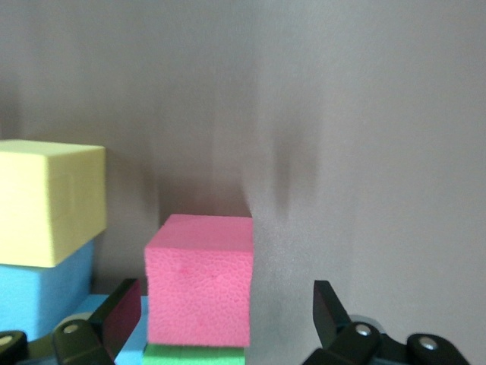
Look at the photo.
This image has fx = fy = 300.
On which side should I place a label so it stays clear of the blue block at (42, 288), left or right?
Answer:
right
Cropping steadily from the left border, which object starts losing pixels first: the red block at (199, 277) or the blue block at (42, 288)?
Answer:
the blue block
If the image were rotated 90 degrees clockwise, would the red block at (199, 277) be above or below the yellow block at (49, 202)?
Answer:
below
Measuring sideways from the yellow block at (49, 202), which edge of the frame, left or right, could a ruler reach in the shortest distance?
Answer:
left
